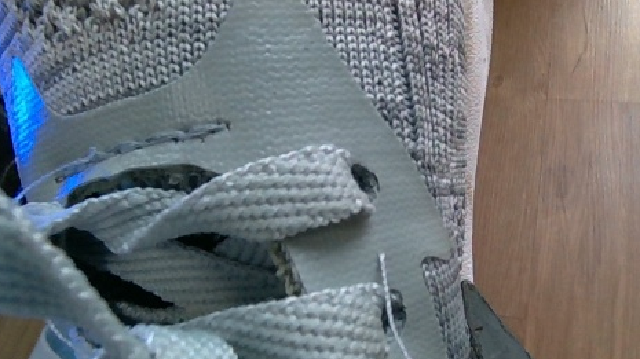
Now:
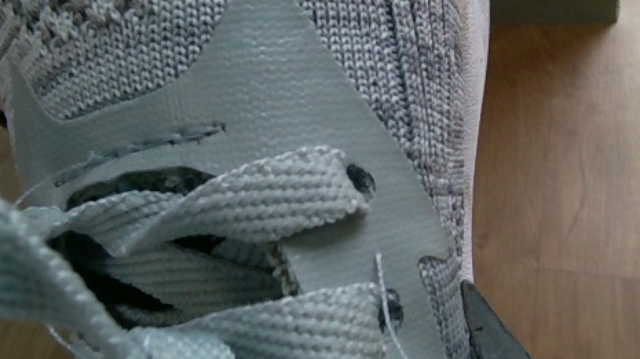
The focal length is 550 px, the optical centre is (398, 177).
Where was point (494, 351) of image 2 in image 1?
on the gripper
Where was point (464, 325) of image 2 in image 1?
on the gripper
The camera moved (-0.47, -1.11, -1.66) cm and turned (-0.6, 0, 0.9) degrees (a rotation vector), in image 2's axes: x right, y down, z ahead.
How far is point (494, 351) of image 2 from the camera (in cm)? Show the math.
In image 1: it moves with the camera, so can't triangulate
Depth ≈ 7.4 cm
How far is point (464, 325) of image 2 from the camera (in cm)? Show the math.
In image 1: it moves with the camera, so can't triangulate
Depth ≈ 7.7 cm
